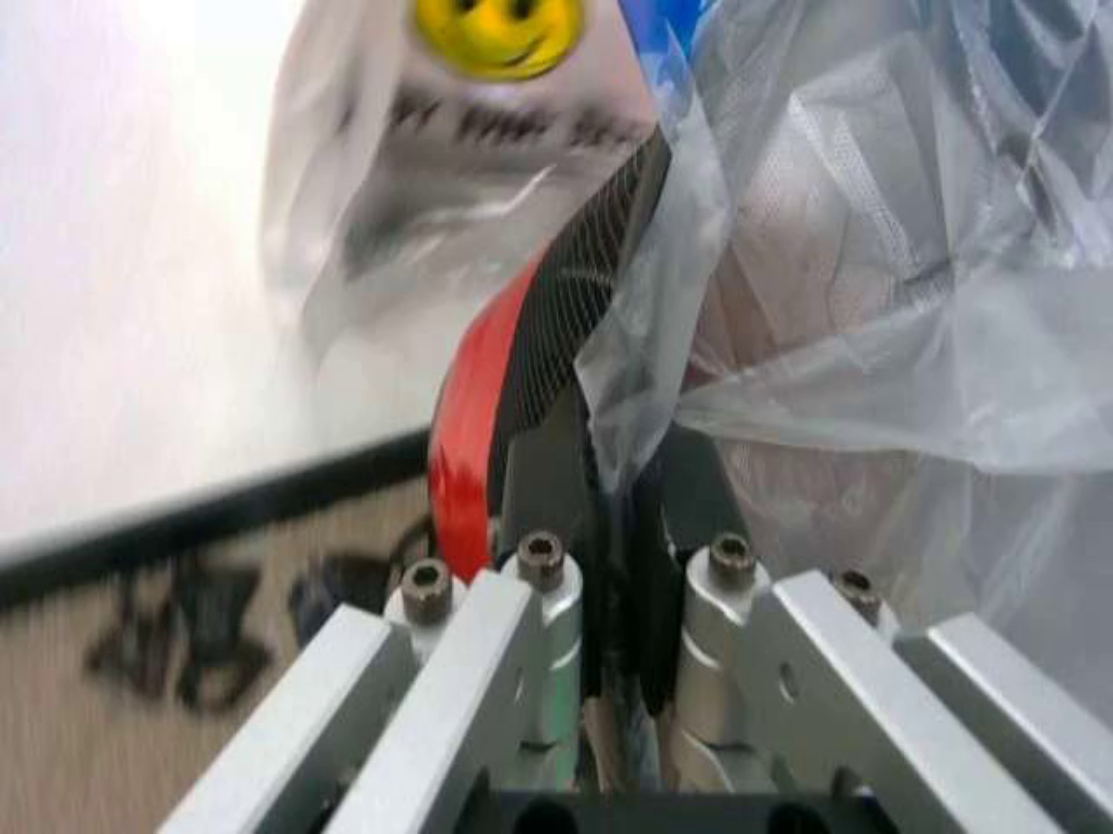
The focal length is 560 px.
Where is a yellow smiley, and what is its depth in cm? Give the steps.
Pixel: (493, 39)
Opposite edges: (425, 39), (578, 39)
Span in the image = 578 - 425 = 153 px
Real span ≈ 9.9 cm
Depth = focal length × real span / span in the image = 560 × 9.9 / 153 = 36.2 cm
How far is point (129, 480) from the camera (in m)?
0.422
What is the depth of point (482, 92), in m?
0.375
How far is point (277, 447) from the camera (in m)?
0.477
